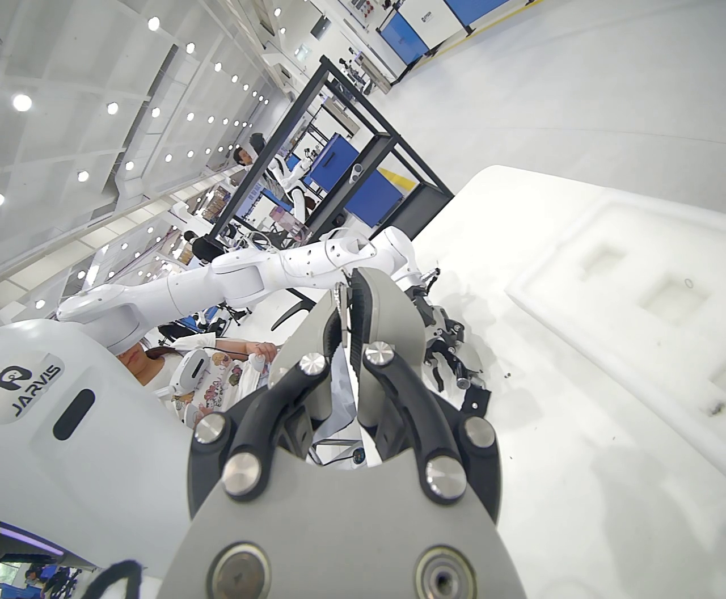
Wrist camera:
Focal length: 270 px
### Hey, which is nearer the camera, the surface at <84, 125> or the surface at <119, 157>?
The surface at <84, 125>

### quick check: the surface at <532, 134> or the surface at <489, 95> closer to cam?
The surface at <532, 134>

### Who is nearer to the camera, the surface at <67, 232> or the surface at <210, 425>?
The surface at <210, 425>

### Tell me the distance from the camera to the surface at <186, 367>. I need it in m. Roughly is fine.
0.7 meters

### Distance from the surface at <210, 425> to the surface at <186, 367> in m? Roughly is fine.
0.8 meters

